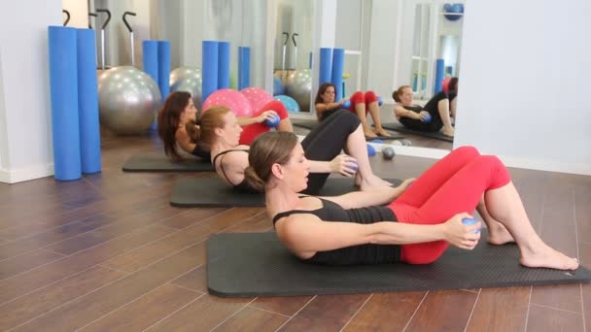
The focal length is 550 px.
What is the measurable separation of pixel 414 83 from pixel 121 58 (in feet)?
14.6

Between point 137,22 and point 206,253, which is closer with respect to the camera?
point 206,253

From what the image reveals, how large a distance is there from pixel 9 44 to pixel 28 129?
1.97ft

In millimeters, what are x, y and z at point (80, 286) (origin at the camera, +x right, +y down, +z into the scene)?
(-829, 466, 2111)

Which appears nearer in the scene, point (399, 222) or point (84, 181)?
point (399, 222)

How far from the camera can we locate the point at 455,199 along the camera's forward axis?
2066 millimetres

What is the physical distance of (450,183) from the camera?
82.7 inches

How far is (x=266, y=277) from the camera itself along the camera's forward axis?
2.18 m

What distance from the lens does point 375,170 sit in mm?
4660

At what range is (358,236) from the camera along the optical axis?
2018 mm

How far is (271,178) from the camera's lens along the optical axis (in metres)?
2.05

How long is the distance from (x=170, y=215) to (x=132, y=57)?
193 inches

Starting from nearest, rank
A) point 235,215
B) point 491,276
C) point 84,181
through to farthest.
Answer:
point 491,276 < point 235,215 < point 84,181

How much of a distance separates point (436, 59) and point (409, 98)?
495mm

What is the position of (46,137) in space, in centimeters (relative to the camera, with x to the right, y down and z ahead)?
(-184, -21, 404)

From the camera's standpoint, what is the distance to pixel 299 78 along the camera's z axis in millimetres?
6438

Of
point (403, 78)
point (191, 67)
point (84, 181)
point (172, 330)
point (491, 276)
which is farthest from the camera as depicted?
point (191, 67)

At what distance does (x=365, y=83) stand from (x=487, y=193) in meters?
3.52

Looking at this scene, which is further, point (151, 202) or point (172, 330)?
point (151, 202)

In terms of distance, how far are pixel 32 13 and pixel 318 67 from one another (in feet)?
10.5

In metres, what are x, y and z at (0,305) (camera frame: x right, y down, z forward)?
(-1.04, 0.49, 1.93)

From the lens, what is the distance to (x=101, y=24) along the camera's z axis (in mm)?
7684

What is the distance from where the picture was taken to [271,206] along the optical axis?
212 centimetres
